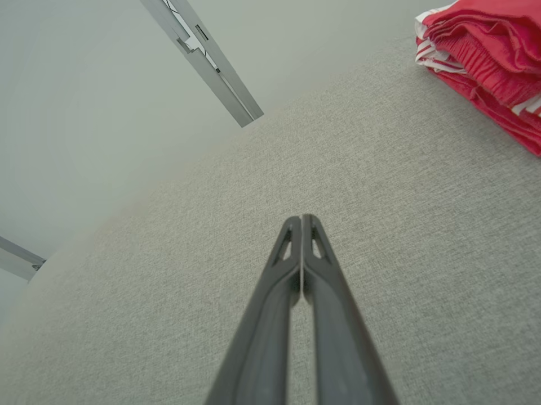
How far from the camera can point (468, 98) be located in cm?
20.7

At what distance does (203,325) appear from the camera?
0.221 meters

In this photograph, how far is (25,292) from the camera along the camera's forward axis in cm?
55.6

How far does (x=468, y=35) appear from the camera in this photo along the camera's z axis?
0.542 feet

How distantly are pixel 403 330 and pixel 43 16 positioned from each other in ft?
2.796

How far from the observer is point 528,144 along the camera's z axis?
0.516 feet

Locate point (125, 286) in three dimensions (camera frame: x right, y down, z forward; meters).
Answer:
(-0.158, 0.092, 0.315)

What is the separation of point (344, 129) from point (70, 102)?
74.9 centimetres

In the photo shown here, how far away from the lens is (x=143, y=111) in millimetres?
740

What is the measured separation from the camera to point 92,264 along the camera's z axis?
0.412 meters

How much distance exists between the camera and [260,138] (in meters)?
0.372

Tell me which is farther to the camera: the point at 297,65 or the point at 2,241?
the point at 2,241

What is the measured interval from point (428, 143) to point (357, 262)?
0.362 feet

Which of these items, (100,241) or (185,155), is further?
(185,155)

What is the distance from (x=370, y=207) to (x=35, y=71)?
2.769ft

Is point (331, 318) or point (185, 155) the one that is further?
point (185, 155)

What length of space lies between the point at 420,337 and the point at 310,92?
0.345m

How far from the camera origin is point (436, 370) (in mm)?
128

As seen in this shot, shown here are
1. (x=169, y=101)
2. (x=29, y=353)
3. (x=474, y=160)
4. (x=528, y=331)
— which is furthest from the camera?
(x=169, y=101)

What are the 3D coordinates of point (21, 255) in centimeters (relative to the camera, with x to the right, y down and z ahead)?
(-92.3, 19.5, 106.6)

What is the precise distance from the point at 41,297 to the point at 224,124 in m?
0.534

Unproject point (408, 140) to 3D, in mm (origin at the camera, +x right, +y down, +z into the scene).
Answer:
(112, -50, 217)

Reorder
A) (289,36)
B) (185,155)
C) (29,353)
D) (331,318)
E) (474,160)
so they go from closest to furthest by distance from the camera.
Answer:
(331,318) → (474,160) → (29,353) → (289,36) → (185,155)
